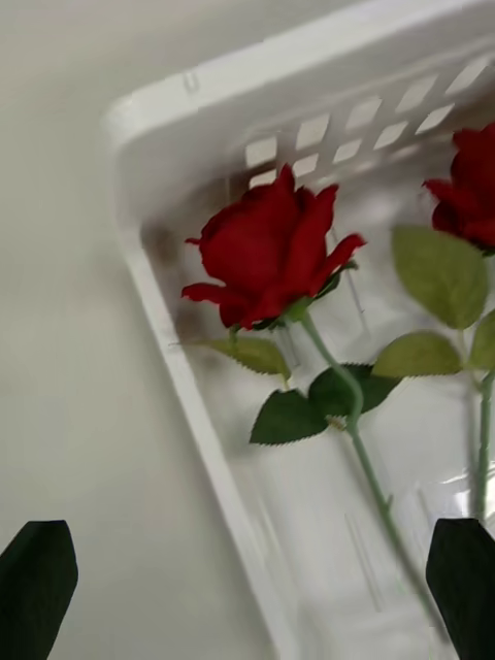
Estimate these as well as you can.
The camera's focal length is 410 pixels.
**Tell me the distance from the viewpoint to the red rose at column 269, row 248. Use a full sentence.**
The red rose at column 269, row 248 is at a depth of 18.2 centimeters.

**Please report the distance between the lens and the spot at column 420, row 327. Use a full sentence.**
From where the picture was taken, the spot at column 420, row 327 is about 25.1 centimeters away.

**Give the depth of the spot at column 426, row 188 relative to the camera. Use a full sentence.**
The scene depth at the spot at column 426, row 188 is 24.3 centimeters.

